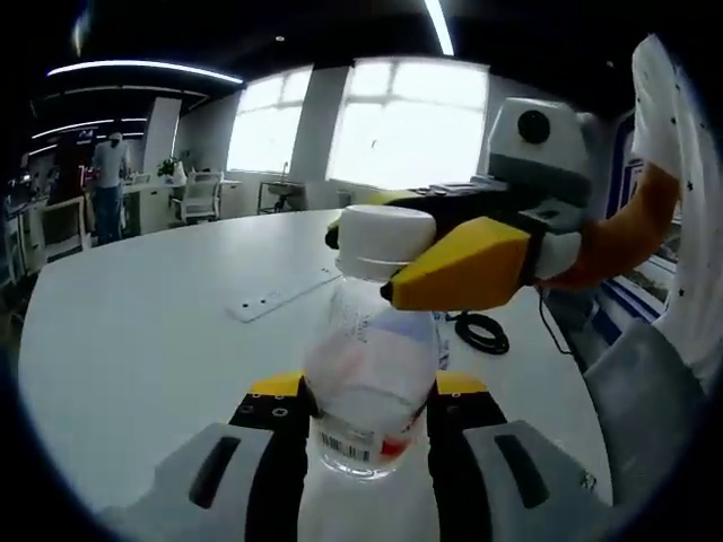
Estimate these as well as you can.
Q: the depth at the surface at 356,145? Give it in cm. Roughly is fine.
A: 263 cm.
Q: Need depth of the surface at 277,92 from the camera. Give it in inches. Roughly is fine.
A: 113 in.
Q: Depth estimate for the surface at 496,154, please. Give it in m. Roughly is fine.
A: 0.13 m.
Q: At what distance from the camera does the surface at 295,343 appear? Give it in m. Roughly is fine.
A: 0.29 m.
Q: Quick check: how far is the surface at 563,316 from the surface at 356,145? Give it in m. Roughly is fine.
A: 2.87 m.
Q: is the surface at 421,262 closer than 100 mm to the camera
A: Yep.
